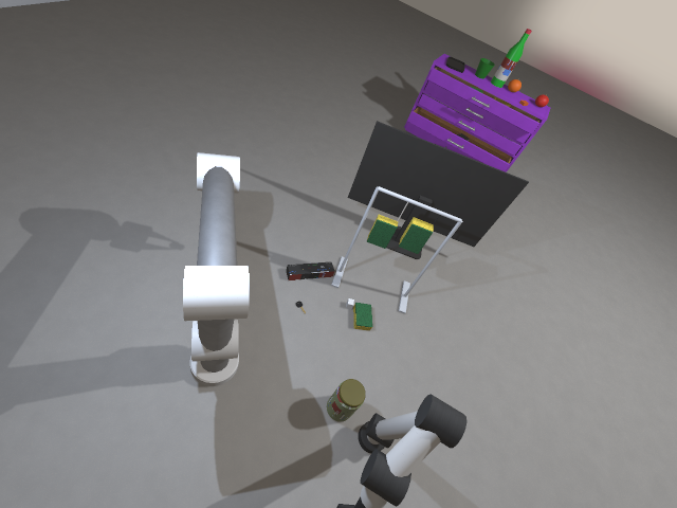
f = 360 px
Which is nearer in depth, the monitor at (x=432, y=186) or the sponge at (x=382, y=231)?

The sponge.

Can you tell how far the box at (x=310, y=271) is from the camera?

1.40 m.

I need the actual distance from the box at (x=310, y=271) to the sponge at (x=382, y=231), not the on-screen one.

0.34 m.

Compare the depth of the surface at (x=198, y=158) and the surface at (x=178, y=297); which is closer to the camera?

The surface at (x=198, y=158).

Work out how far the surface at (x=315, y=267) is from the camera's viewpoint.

1.42 m.

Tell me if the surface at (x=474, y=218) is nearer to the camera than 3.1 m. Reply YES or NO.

YES.

